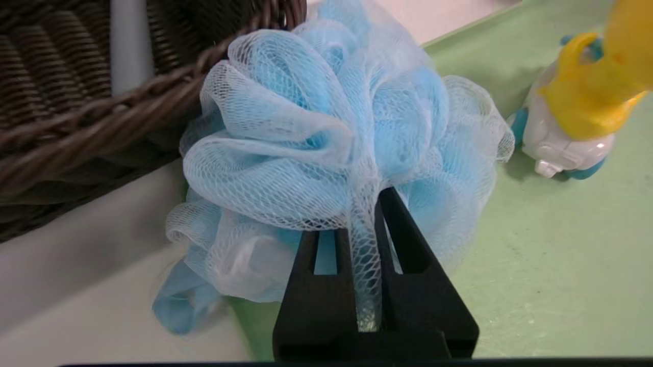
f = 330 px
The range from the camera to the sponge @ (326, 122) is 5.2 in.
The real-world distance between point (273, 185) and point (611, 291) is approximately 8.1 in.
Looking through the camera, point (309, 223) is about 5.3 in away.
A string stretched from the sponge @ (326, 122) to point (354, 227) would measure 1.7 in.
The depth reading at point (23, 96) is 7.8 in.
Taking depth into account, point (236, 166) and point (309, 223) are 1.5 in apart.
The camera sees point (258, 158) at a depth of 5.4 in.
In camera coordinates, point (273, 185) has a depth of 5.2 in.
